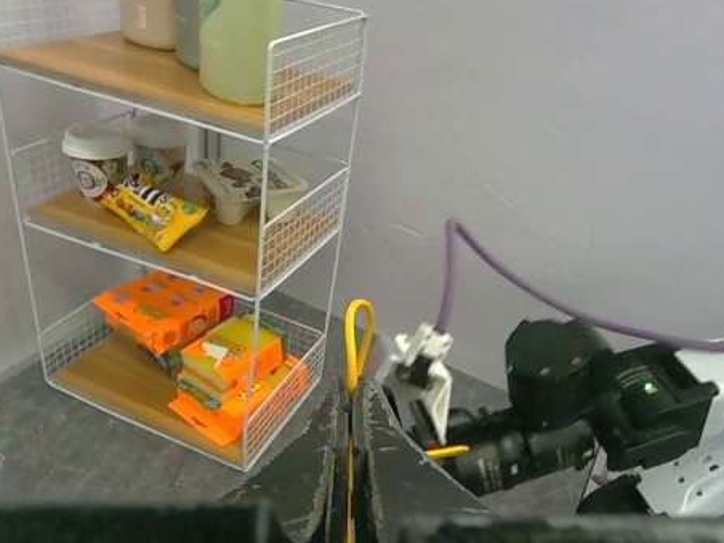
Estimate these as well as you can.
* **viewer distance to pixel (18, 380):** 80.3 cm
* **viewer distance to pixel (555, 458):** 43.0 cm
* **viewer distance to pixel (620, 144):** 75.5 cm
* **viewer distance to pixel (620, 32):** 71.3 cm
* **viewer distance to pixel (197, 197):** 72.1 cm
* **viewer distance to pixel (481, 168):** 84.6 cm
